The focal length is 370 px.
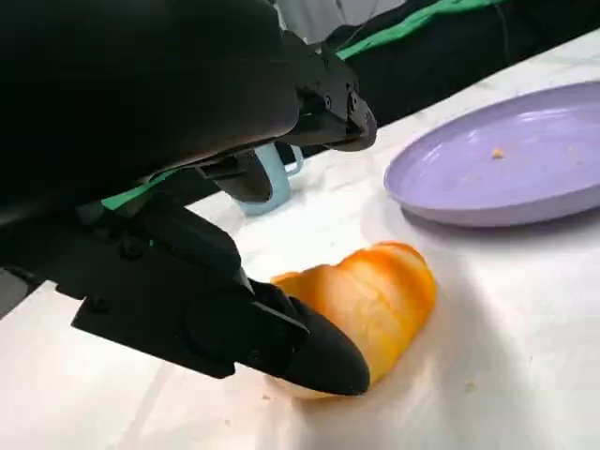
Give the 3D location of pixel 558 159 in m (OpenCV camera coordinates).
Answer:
(0.179, -0.047, 0.258)

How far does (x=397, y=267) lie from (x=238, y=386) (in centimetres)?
11.3

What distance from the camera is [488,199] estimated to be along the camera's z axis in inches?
10.05

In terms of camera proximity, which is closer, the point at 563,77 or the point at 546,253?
the point at 546,253

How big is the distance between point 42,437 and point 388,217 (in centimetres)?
28.9

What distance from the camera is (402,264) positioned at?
0.562ft

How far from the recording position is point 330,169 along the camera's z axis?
18.53 inches

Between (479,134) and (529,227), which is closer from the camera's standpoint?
(529,227)

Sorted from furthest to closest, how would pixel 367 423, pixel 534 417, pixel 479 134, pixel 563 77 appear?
1. pixel 563 77
2. pixel 479 134
3. pixel 367 423
4. pixel 534 417

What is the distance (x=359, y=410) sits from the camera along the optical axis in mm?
161

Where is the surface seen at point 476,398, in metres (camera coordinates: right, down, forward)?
(0.067, 0.068, 0.143)

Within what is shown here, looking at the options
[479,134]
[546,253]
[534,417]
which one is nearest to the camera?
[534,417]

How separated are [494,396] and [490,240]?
0.345 feet

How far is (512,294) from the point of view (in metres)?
0.179

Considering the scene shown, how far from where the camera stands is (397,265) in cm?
17.0

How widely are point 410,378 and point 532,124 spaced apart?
26.0cm

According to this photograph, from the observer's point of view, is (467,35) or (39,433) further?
(467,35)

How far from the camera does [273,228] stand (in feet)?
1.264

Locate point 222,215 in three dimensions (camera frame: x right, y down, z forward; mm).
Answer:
(-112, -15, 505)

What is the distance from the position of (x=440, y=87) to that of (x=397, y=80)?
0.296 ft

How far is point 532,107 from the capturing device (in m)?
0.319

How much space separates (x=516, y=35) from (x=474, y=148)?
1.938 feet

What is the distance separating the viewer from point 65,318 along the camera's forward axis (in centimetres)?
42.5
